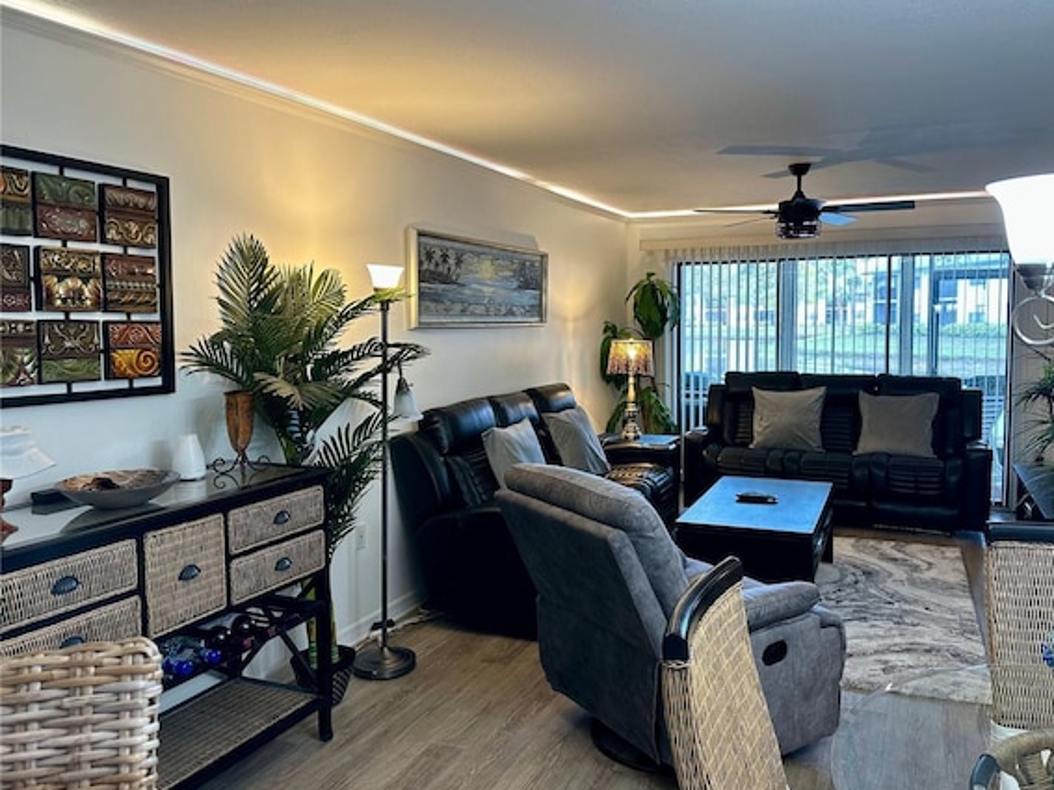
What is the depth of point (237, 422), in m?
2.90
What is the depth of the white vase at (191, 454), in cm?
265.2
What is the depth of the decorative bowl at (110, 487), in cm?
228.3
